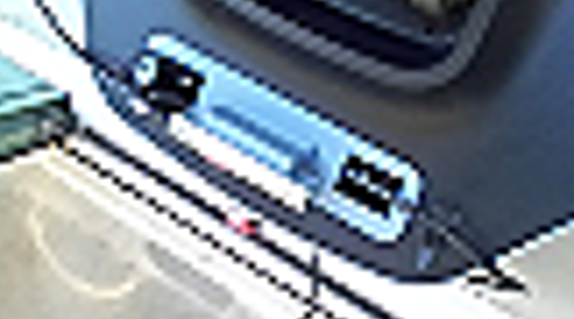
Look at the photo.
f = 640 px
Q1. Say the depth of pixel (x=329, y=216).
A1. 42cm

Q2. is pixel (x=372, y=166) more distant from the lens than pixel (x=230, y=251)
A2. no

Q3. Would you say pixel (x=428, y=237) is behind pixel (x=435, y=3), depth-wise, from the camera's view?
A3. yes

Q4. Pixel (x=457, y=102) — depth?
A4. 36cm

